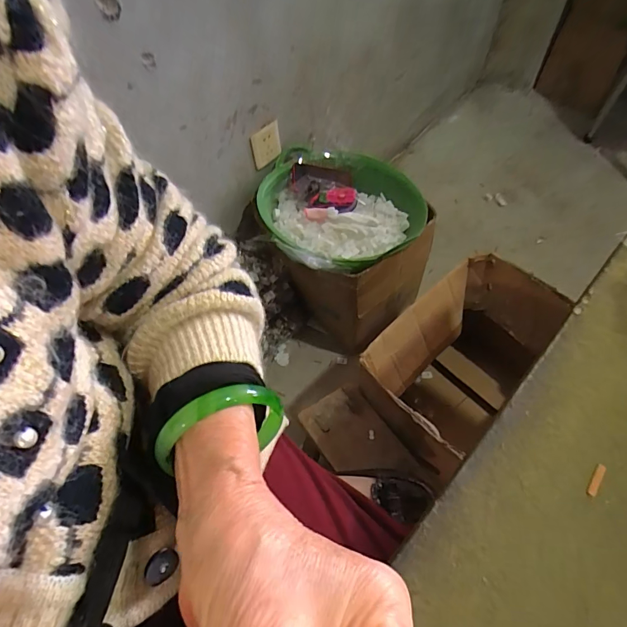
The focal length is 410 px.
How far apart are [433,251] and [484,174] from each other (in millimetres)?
406

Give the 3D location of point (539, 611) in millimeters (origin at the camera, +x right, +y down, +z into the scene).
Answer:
(120, 159, 216)

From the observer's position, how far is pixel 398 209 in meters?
0.99

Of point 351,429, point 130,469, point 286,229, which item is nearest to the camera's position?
point 130,469

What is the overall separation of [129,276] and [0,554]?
0.475 ft

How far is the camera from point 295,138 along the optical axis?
1056 mm

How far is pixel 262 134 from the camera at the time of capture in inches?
36.21

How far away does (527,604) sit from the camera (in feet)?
0.71

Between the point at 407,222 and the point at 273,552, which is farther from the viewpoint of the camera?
the point at 407,222

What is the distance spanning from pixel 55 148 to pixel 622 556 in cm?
35.0

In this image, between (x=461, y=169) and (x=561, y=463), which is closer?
(x=561, y=463)

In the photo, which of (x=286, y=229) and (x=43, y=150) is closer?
(x=43, y=150)

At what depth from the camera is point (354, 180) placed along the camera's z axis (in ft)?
3.37

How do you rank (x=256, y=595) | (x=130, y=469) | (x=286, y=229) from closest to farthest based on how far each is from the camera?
(x=256, y=595), (x=130, y=469), (x=286, y=229)

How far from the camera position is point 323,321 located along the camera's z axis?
41.03 inches

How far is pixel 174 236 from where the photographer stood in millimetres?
255

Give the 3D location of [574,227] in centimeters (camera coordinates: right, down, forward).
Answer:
(85.3, -28.1, 132.8)

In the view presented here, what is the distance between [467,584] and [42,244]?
0.885 ft

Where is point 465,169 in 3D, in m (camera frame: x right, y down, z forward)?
(0.535, -0.509, 1.432)

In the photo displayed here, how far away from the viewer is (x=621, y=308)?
0.32m

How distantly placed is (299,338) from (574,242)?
37.09 inches

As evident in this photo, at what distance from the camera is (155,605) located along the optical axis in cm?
25.1

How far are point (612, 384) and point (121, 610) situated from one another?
351 millimetres
